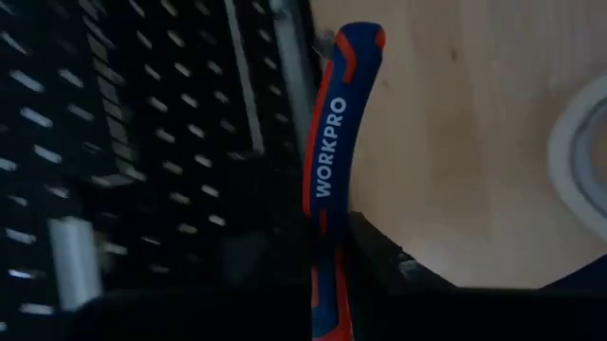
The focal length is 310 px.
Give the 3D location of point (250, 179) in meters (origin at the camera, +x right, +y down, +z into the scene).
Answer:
(-0.061, 0.007, 0.340)

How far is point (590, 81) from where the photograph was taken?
0.17 metres

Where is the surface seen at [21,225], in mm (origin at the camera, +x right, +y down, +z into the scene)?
(-237, 44, 253)

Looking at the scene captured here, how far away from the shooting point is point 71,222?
8.38 inches

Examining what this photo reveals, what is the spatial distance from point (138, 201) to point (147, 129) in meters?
0.07

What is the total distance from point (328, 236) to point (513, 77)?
0.18 metres

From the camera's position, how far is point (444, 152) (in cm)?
25.0

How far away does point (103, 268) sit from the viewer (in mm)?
276

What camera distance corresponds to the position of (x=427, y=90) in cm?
25.1

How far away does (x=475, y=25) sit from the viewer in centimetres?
20.8

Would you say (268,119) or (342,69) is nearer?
(342,69)

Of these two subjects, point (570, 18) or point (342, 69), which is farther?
point (570, 18)

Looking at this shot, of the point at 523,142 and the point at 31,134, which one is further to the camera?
the point at 31,134

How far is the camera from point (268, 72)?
0.35 metres

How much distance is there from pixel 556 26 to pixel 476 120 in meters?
0.07

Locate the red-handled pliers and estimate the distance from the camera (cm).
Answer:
(326, 162), 9.2 cm

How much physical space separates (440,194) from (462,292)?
243mm

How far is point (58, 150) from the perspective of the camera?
265 millimetres
